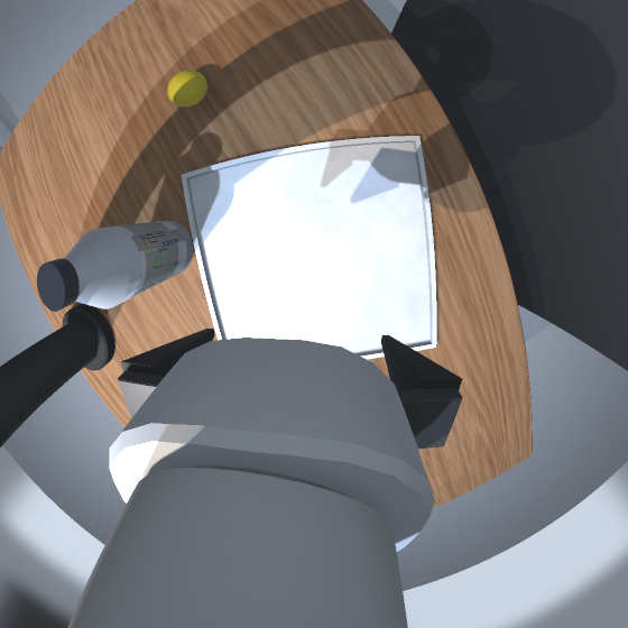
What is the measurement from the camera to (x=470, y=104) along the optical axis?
1.641 feet

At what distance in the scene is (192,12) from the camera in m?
0.176

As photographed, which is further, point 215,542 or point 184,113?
point 184,113

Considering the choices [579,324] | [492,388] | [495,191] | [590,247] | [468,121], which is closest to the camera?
[492,388]

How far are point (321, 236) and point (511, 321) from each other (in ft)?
0.835

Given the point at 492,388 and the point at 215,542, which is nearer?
the point at 215,542

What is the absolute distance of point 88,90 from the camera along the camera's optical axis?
199mm

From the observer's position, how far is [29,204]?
24.3cm

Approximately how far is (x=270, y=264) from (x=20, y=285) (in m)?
2.036

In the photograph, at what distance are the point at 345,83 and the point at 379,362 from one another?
0.985 ft

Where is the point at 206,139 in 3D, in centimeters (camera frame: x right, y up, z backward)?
(-10.7, 17.4, -23.6)

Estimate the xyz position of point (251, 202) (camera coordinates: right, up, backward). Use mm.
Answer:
(-59, 106, -255)

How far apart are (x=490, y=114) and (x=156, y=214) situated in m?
0.704

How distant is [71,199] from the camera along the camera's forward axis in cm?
24.7

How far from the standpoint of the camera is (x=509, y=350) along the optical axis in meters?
0.311

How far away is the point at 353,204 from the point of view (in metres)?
0.256

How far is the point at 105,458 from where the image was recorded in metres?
1.584

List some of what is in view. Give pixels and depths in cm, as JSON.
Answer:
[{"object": "ball", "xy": [187, 88], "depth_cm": 18.6}, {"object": "bottle", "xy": [114, 265], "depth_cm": 15.5}, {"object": "tray", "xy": [319, 243], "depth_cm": 26.9}]
